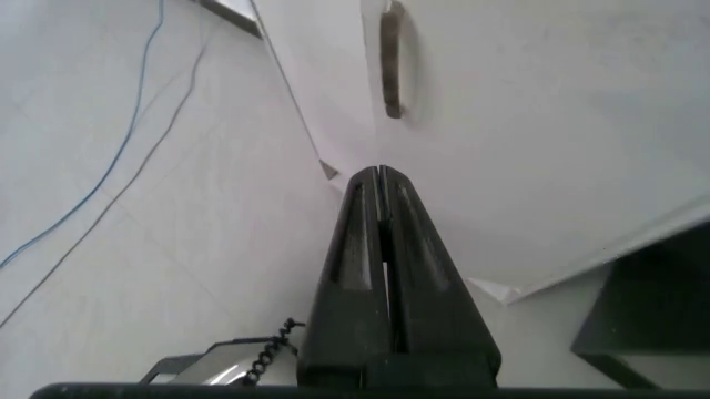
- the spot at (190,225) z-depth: 1.012 m
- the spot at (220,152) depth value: 1.065 m
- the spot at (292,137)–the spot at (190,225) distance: 0.377 m
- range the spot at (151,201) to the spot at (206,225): 0.219 m
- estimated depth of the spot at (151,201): 1.071 m
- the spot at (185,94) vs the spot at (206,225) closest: the spot at (206,225)
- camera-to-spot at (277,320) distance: 0.872 m
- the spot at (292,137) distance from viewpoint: 1.023 m
